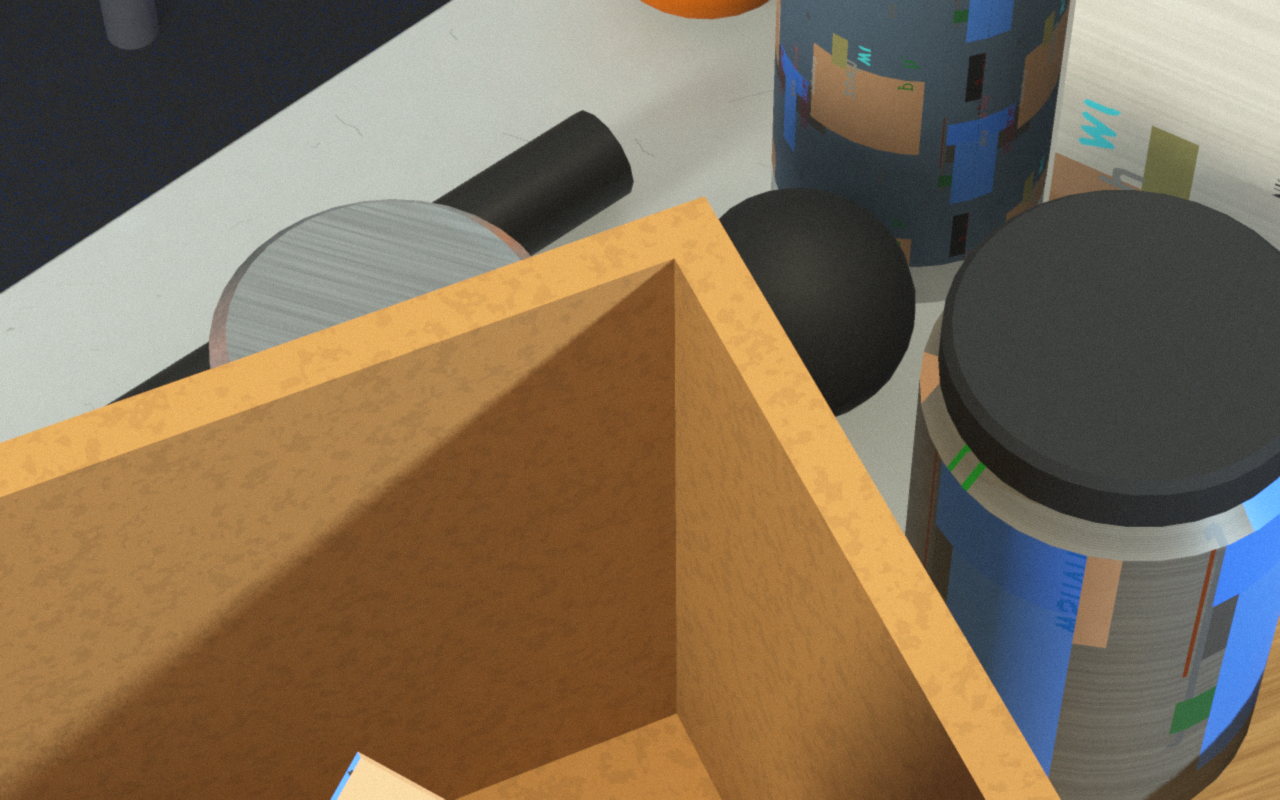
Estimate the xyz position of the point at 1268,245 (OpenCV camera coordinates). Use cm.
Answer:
(12.7, -3.1, 67.6)

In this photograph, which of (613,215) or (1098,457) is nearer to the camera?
(1098,457)

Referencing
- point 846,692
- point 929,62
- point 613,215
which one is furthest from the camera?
point 613,215

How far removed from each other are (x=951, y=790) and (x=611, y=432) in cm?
12.2

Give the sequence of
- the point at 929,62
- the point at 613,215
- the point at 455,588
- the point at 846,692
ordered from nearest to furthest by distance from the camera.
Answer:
the point at 846,692, the point at 455,588, the point at 929,62, the point at 613,215

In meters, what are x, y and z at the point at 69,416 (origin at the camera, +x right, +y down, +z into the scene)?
(-0.140, 0.004, 0.823)

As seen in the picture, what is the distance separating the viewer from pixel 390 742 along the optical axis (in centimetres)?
72.1

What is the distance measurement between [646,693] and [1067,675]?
0.347 feet

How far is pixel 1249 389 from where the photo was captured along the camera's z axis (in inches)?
25.78

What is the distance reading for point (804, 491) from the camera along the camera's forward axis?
0.60 meters

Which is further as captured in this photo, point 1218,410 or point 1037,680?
point 1037,680

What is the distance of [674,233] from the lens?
63.3cm

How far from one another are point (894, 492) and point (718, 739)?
100mm

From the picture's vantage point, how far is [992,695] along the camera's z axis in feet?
1.88

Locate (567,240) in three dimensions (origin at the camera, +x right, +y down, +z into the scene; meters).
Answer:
(-0.019, -0.041, 0.854)

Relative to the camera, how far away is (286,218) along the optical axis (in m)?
0.86

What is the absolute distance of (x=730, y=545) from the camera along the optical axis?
0.66 metres

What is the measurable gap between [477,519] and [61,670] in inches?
3.43

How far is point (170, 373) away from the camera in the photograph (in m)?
0.80

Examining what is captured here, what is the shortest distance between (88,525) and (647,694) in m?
0.18

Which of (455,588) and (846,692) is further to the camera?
(455,588)

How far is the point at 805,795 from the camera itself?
67.7cm

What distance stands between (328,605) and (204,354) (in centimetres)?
14.8
